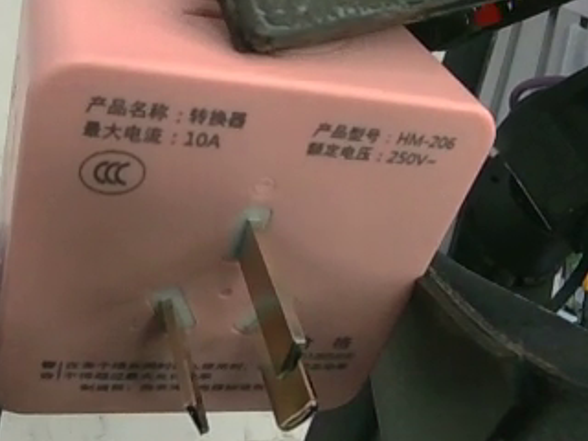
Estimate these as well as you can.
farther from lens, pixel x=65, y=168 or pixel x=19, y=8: pixel x=19, y=8
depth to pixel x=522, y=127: 0.424 meters
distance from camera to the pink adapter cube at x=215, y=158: 0.089 meters
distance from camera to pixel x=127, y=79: 0.078 meters
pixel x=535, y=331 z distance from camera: 0.092 meters
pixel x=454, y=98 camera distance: 0.096 meters
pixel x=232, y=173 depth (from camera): 0.091 meters
